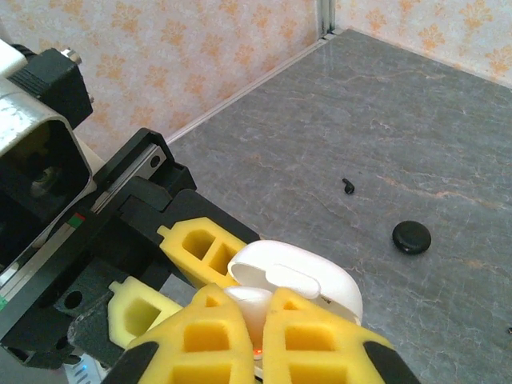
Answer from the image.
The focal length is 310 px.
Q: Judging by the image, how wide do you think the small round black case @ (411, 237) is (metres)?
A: 0.049 m
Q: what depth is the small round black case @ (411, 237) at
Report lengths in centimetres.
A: 42.5 cm
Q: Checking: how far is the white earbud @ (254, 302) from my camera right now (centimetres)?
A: 8.2 cm
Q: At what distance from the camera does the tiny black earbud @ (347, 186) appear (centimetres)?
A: 50.8 cm
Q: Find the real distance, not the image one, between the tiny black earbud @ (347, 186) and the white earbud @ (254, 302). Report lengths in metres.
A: 0.452 m
